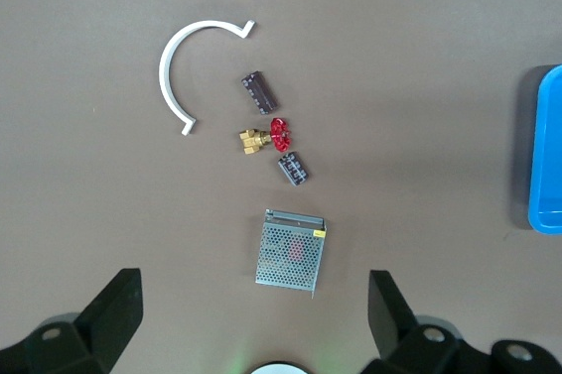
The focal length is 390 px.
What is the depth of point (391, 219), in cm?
63.7
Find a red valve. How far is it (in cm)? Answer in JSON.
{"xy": [281, 139], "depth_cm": 56.9}
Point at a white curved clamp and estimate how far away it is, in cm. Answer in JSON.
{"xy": [167, 57], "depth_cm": 57.0}
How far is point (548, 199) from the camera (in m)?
0.616
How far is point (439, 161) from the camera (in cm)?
61.2
